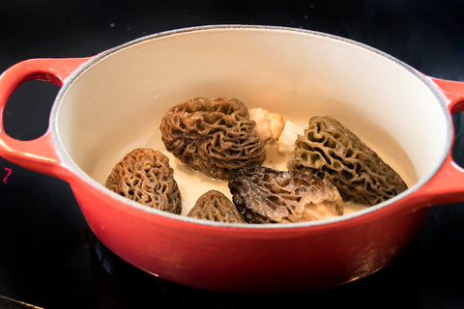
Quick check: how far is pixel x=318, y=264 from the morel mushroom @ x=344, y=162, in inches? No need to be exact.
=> Roughly 3 inches in a straight line.
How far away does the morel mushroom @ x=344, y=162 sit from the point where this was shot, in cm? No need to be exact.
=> The depth is 47 centimetres.
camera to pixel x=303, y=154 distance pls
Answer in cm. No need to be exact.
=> That's 48 centimetres.
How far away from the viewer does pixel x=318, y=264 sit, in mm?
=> 403 millimetres.
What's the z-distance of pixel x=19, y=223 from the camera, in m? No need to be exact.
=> Its depth is about 0.48 metres.
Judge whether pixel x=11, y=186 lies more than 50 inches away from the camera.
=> no
